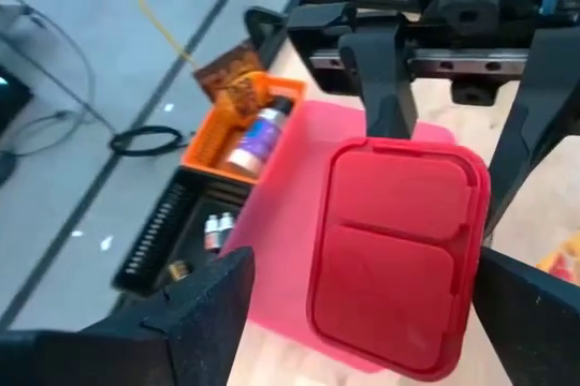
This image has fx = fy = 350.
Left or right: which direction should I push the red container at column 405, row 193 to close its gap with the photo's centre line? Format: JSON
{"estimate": "left"}
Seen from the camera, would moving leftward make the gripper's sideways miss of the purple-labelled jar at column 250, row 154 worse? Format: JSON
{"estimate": "no"}
